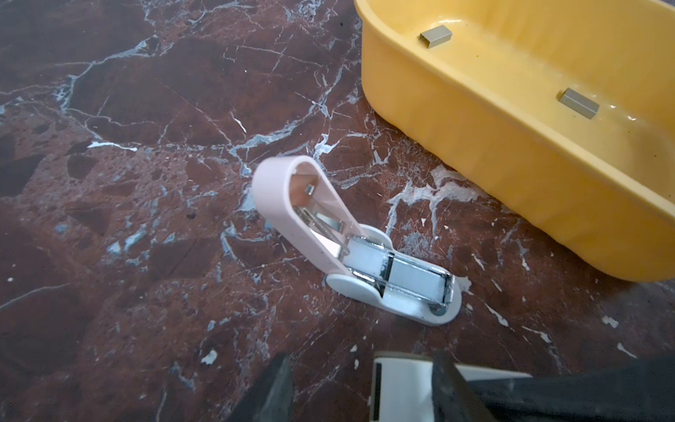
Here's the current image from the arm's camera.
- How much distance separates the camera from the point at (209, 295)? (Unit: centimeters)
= 14.9
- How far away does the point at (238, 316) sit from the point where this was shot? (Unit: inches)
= 5.7
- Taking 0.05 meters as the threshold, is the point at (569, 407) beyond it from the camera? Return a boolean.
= True
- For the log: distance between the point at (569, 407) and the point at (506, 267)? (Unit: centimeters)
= 9.4
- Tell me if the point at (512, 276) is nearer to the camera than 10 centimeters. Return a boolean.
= False
